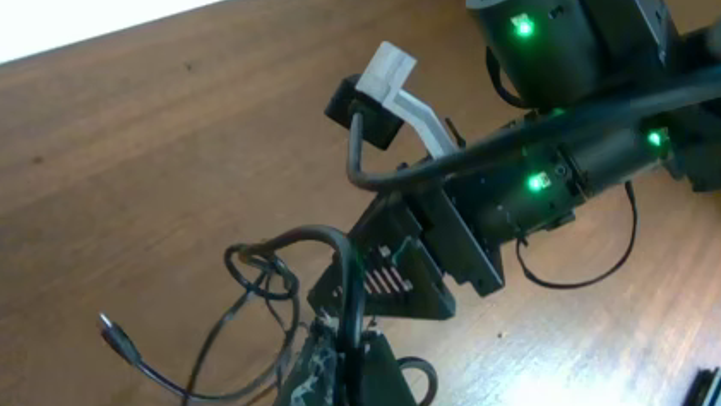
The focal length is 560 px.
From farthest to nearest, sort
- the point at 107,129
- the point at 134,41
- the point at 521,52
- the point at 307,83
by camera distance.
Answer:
the point at 307,83
the point at 134,41
the point at 107,129
the point at 521,52

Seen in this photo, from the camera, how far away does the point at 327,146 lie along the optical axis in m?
0.65

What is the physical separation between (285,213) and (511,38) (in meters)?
0.38

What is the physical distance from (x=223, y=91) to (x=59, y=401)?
344 millimetres

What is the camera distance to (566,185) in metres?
0.27

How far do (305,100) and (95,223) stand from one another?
0.910ft

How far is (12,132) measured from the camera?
50.5cm

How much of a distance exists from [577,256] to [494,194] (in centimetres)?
50.5

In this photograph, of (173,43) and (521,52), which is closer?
(521,52)

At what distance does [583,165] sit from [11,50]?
0.53 meters

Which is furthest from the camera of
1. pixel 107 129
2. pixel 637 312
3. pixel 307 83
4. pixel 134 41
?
pixel 637 312

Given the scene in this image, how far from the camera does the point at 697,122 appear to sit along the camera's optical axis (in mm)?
229

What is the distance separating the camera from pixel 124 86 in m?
0.57

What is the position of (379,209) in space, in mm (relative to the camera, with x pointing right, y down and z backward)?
(9, 3, -275)

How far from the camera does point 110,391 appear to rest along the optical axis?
1.467ft

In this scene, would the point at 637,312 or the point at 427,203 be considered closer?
the point at 427,203

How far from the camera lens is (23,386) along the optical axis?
1.393ft

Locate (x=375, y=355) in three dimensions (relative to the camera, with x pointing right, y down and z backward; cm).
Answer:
(0.2, 2.2, -8.4)

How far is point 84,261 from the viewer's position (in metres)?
0.48

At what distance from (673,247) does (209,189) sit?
0.67 meters

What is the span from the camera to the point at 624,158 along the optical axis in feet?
0.85

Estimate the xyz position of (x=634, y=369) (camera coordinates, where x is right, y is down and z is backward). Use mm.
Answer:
(328, 198, -679)

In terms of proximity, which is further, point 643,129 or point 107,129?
point 107,129
